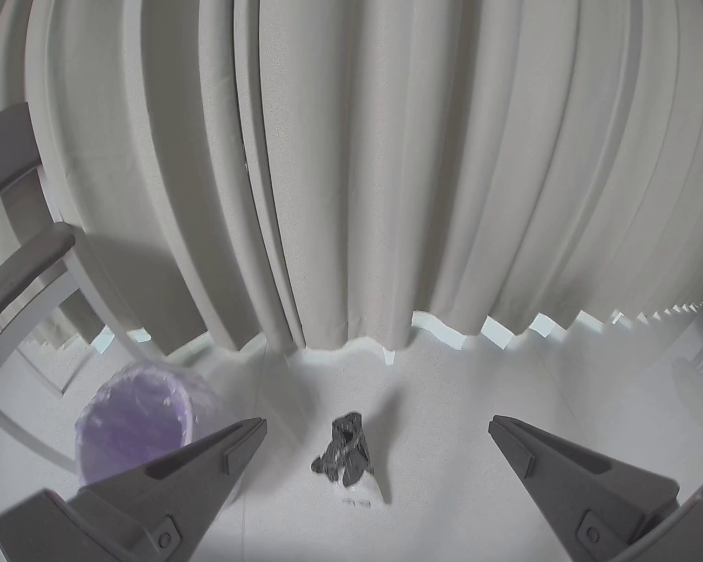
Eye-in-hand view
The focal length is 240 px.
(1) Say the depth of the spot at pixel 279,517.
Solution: 31.8 cm
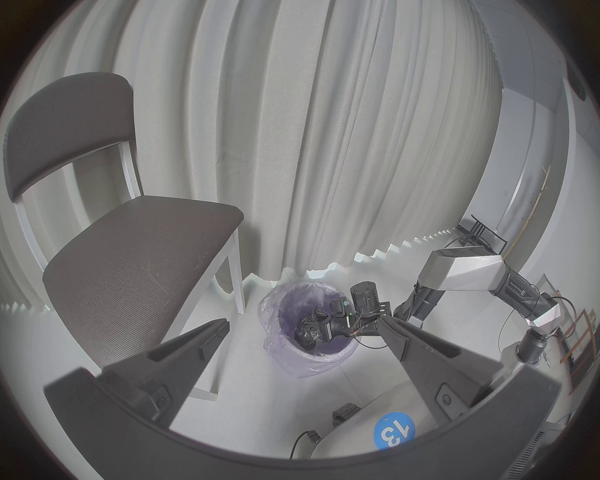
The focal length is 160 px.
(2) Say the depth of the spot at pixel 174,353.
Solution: 4.6 cm
